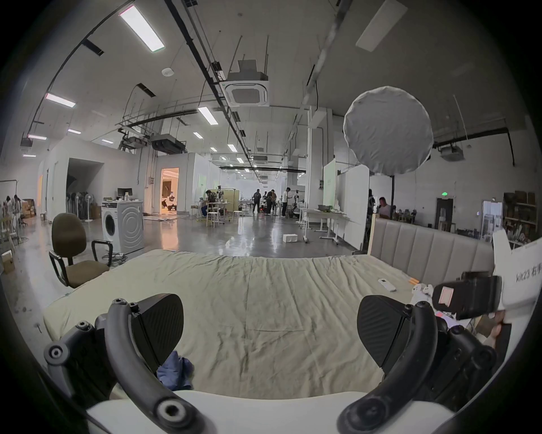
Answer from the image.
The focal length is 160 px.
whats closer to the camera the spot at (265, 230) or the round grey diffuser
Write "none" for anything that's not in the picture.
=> The round grey diffuser
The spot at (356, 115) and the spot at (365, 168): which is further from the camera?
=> The spot at (365, 168)
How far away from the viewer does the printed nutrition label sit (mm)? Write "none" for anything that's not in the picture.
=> none
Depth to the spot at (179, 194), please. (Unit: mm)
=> 6693 mm
